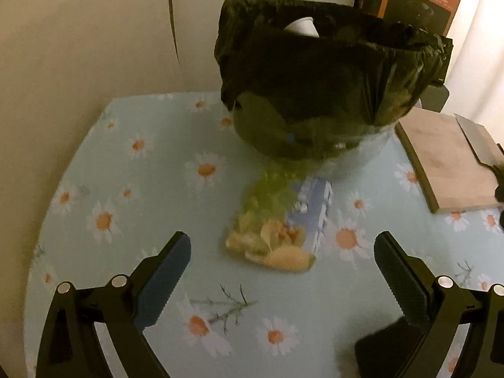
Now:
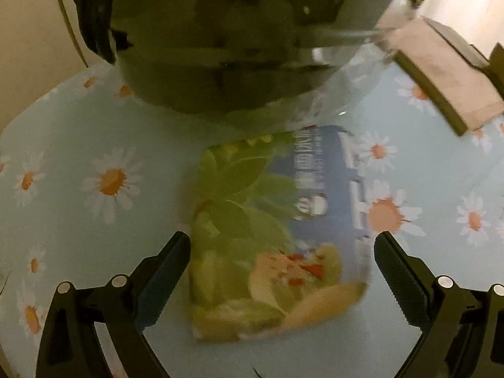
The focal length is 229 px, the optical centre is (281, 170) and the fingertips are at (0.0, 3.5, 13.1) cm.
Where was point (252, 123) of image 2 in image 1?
[290, 166]
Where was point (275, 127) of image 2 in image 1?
[300, 171]
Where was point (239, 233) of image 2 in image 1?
[266, 207]
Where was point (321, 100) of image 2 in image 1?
[331, 166]
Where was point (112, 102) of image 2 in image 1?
[215, 125]
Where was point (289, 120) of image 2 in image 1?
[309, 170]
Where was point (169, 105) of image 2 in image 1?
[253, 143]
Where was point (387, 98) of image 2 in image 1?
[383, 176]
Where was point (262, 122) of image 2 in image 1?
[295, 167]
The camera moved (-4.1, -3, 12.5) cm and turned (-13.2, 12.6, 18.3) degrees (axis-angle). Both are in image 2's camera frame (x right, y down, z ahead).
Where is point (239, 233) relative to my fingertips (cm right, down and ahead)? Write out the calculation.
Same point in image 1: (266, 207)
Lens distortion: small
Corrected for the turn = (266, 207) rotated by (13.2, -12.6, -18.3) degrees = (219, 166)
Parallax in y = 166 - 233 = -67 px
Pixels from centre = 166 - 170 = -4 px
Depth = (focal length · move down - pixels from centre · move ahead) / parallax = (229 · (-3) - (-4) · 12.5) / (-67) = (-687 - (-50)) / (-67) = -637 / (-67) = 9.5 cm
Right of the camera ≈ -1.8 cm
Down from the camera ≈ 2.8 cm
Offset = (right, down, depth) - fingertips = (-1.8, 2.8, 9.5) - (0.0, 3.5, 13.1) = (-1.8, -0.7, -3.6) cm
Between the fingers? maybe
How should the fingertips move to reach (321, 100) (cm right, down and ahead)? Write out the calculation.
Same point in image 1: (331, 166)
Lens distortion: small
Corrected for the turn = (331, 166) rotated by (13.2, -12.6, -18.3) degrees = (269, 106)
Parallax in x = 269 - 321 = -52 px
Pixels from centre = 269 - 281 = -12 px
Depth = (focal length · move right - pixels from centre · move ahead) / parallax = (229 · (-4.1) - (-12) · 12.5) / (-52) = (-938.9 - (-150)) / (-52) = -788.9 / (-52) = 15.2 cm
Right of the camera ≈ 2.7 cm
Down from the camera ≈ -4.8 cm
Offset = (right, down, depth) - fingertips = (2.7, -4.8, 15.2) - (0.0, 3.5, 13.1) = (2.7, -8.3, 2.1) cm
Between the fingers? no
